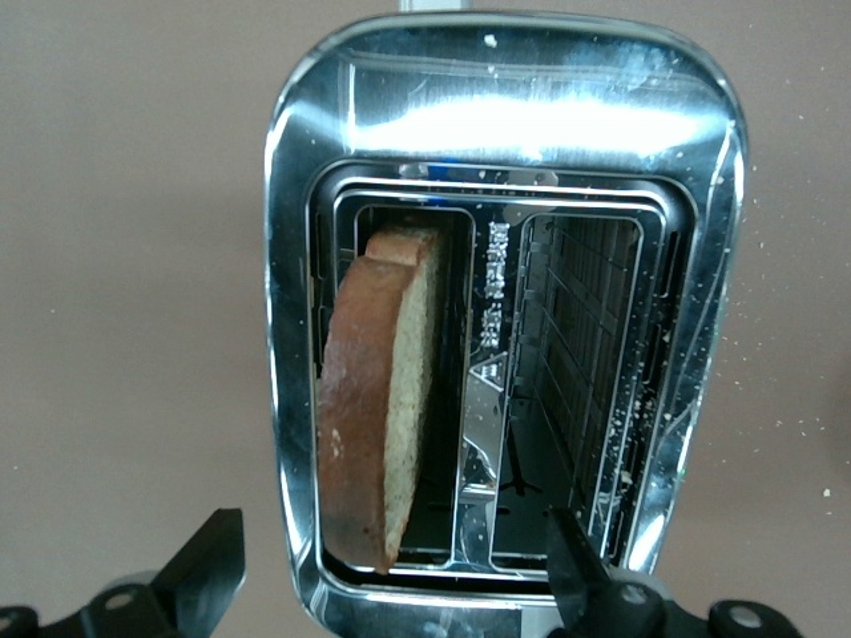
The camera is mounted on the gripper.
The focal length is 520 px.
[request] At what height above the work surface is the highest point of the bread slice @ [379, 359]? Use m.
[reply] 0.226 meters.
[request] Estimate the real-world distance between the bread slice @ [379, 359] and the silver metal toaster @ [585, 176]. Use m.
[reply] 0.080 meters.
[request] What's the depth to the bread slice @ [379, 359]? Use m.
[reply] 0.130 meters.
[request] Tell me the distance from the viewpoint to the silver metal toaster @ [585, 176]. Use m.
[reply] 0.150 meters.
